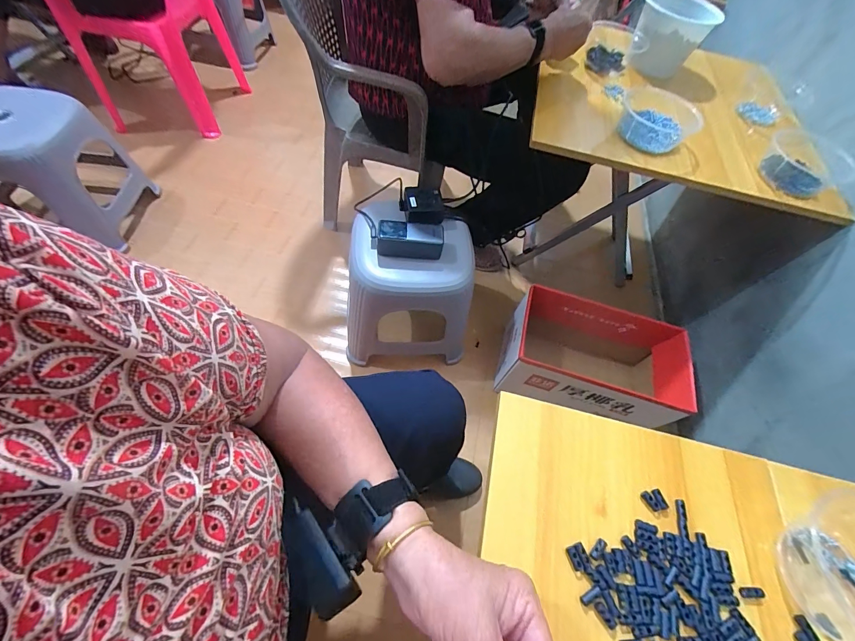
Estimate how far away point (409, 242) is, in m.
0.690
